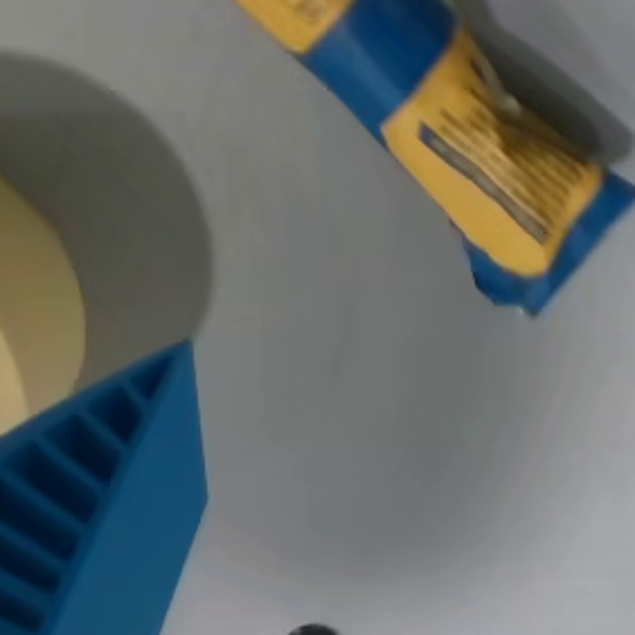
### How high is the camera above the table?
The camera is at 31.4 centimetres.

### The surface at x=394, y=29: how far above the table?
Its height is 3.1 centimetres.

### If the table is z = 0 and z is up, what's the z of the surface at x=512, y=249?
It's 3.0 centimetres up.

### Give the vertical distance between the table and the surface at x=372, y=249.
It's 0.0 centimetres up.

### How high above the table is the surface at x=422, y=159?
It's 3.1 centimetres up.

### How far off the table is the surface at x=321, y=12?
Its height is 3.3 centimetres.

